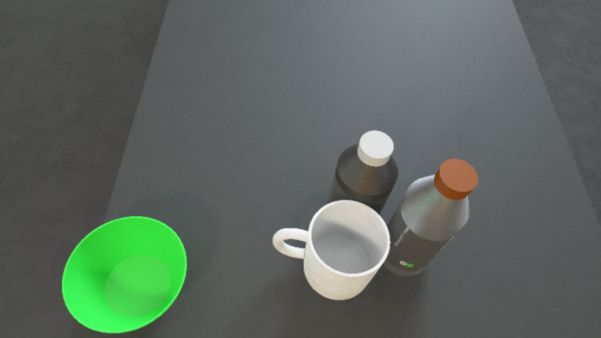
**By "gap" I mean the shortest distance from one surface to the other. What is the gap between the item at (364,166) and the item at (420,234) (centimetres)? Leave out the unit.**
1.4

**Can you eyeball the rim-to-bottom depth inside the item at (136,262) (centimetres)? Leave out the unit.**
4.2

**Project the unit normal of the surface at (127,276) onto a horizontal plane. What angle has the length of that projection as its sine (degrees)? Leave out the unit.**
0

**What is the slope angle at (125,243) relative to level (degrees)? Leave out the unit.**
59

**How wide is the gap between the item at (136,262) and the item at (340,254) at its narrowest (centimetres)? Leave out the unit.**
8.2

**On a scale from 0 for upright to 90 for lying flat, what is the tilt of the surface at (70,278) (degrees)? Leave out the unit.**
17

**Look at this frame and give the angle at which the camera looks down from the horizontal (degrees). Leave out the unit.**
57

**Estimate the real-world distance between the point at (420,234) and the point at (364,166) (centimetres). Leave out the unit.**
7.6

